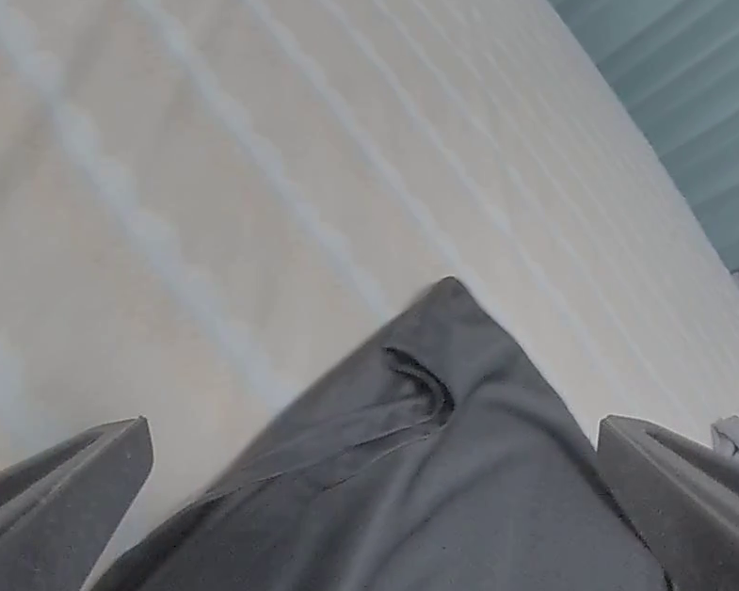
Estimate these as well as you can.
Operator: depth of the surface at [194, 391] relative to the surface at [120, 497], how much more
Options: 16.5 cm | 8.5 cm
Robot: 8.5 cm
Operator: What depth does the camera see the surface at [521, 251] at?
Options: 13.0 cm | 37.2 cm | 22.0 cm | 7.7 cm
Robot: 37.2 cm
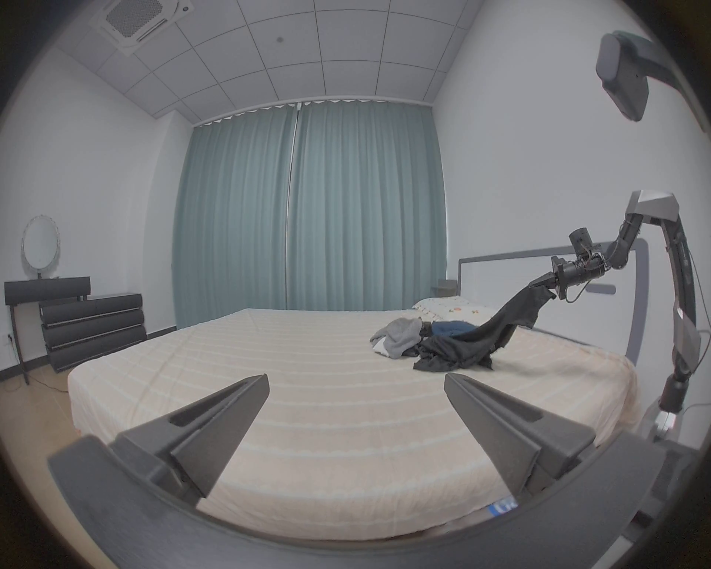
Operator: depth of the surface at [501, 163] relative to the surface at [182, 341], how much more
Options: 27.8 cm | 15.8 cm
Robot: 27.8 cm
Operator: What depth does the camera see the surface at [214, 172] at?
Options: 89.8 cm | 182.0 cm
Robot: 182.0 cm
